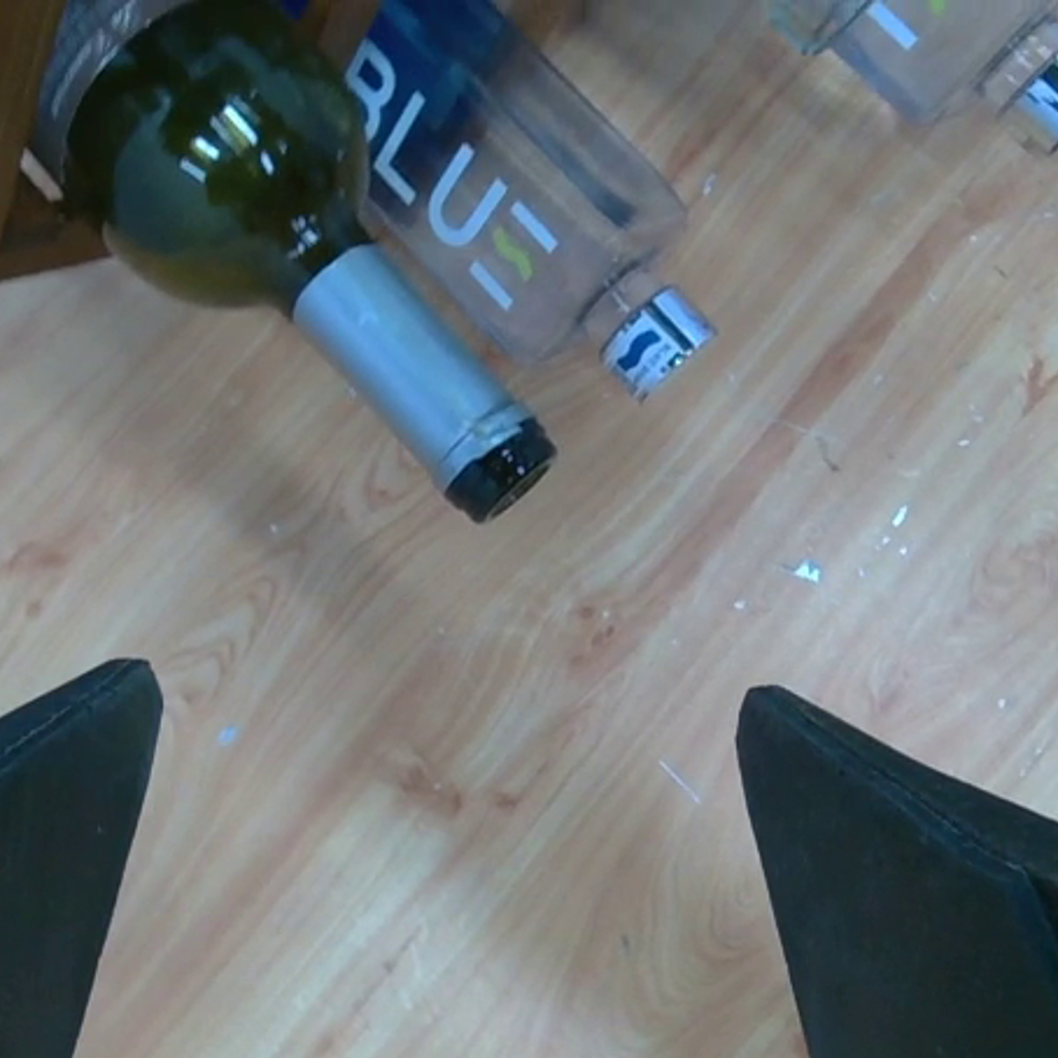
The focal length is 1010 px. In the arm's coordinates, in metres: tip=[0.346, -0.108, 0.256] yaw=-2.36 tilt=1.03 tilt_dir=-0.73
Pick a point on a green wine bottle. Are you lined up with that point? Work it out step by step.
Green wine bottle: pixel (201, 145)
Where the gripper would land, going straight down: (517, 712)
Error right in the picture ≈ -0.066 m
Error up in the picture ≈ 0.127 m
Picture right, in the arm's axes = (cos(yaw), sin(yaw)) = (cos(-2.36), sin(-2.36)) = (-0.710, -0.704)
Picture up, in the arm's axes = (-sin(yaw), cos(yaw)) = (0.704, -0.710)
Move = error right × picture right + error up × picture up = -0.066 × (-0.710, -0.704) + 0.127 × (0.704, -0.710) = (0.136, -0.044) m
Target = tip + move = (0.346, -0.108) + (0.136, -0.044) = (0.482, -0.152) m
Distance to move = √(0.136² + (-0.044)²) = 0.143 m
Lined up (within 0.02 m)? 0.143 ≥ 0.02, so no
